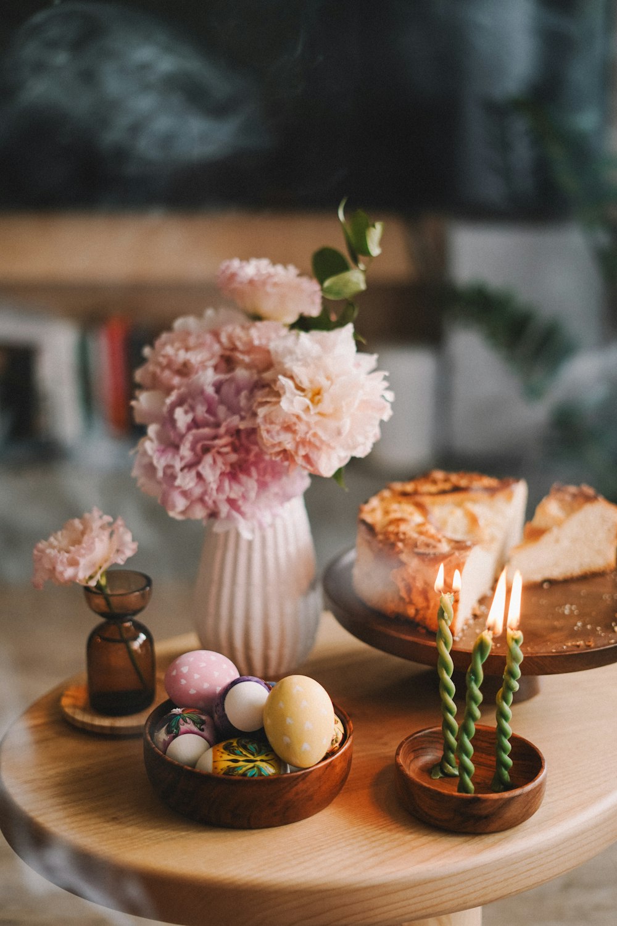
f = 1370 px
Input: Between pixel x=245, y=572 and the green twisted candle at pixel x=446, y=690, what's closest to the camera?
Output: The green twisted candle at pixel x=446, y=690 is the nearer one.
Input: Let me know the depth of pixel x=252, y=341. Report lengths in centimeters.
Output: Pixel x=252, y=341 sits about 93.8cm away.
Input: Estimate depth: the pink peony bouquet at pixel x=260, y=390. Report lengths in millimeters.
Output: Somewhere near 930mm.
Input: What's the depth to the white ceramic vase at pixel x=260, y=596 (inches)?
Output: Approximately 39.1in.
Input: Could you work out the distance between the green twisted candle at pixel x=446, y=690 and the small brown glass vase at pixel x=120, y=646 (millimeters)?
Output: About 244mm apart.
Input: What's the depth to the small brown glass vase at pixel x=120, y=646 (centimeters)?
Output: The small brown glass vase at pixel x=120, y=646 sits about 95.3cm away.
